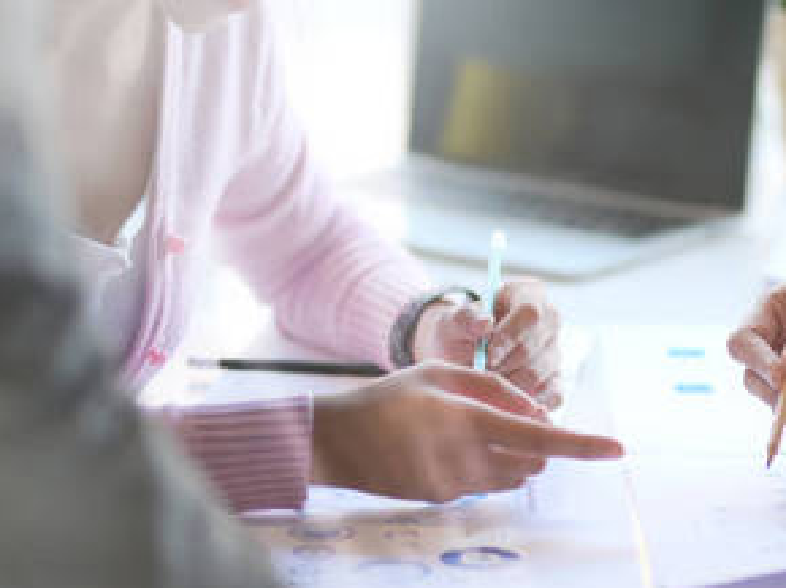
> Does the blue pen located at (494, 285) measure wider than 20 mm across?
no
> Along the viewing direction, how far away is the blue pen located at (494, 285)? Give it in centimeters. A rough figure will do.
Approximately 159 cm.
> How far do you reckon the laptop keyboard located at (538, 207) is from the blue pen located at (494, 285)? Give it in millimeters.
My estimate is 417 mm.
